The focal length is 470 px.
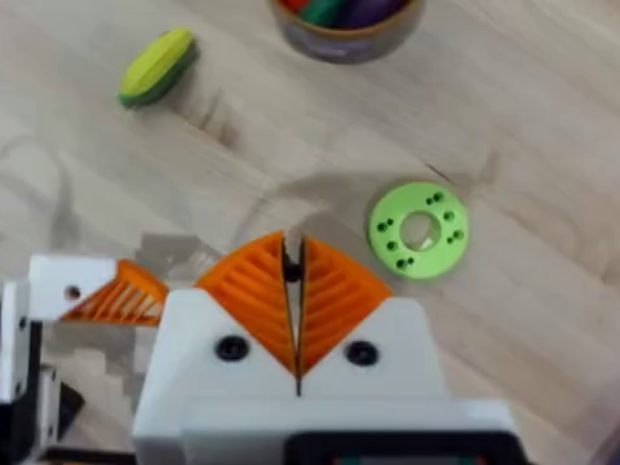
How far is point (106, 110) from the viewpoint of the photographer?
44.9 centimetres

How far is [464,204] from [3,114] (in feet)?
1.50

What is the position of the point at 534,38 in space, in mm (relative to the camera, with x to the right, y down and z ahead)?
(209, -182, 450)

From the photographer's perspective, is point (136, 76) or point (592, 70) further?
point (592, 70)

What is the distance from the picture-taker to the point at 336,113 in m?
0.45

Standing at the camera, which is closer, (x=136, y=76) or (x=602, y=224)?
(x=136, y=76)

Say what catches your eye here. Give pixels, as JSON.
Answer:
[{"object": "thin dark screw", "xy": [291, 269]}]

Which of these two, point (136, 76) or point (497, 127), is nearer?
point (136, 76)

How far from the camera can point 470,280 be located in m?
0.46

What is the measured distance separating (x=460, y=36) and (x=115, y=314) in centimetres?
38.7

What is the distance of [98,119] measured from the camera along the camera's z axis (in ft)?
1.48

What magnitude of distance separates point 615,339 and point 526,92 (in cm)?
25.1

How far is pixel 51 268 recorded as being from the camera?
10.91 inches

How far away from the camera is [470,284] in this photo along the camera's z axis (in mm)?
464

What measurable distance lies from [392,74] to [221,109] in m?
0.17

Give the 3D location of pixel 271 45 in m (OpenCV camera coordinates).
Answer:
(-0.037, -0.179, 0.447)

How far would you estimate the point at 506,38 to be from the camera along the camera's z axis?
450 mm

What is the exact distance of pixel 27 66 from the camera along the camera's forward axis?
44.6 centimetres
